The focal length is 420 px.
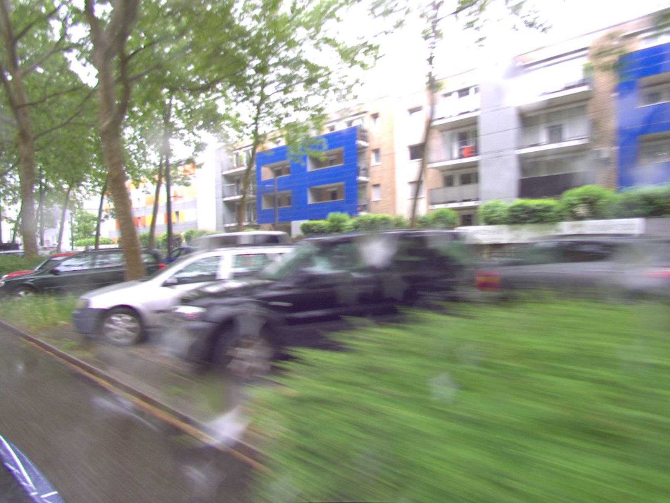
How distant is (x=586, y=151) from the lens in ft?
76.5

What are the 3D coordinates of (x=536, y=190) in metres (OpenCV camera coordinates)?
(10.21, -2.96, 20.80)

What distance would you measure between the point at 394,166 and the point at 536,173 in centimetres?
1149

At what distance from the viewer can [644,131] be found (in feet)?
70.0

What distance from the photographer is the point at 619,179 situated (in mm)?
20811

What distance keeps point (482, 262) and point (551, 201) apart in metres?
17.0

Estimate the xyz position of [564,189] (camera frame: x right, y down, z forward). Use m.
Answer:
(11.00, -2.89, 19.68)

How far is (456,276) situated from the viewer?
5.45 m

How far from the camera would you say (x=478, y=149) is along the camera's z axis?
26.0 m

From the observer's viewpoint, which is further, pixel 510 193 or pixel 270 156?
pixel 270 156

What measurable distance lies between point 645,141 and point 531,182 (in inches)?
227

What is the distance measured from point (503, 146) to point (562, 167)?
11.7ft

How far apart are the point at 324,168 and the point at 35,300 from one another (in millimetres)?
28649

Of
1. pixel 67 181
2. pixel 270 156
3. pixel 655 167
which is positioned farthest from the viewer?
pixel 67 181

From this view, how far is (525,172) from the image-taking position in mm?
23997

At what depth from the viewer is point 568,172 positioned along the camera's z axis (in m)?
22.5

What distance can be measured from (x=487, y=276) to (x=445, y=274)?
0.59 meters

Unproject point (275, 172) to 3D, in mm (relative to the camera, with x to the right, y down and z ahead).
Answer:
(-5504, -7210, 39278)

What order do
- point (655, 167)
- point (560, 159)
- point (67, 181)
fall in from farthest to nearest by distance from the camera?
point (67, 181) → point (560, 159) → point (655, 167)

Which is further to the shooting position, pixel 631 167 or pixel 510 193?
pixel 510 193

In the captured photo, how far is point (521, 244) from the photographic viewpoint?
7506 millimetres

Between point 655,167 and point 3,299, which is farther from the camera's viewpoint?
point 655,167

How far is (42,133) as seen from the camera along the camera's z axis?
22982 mm
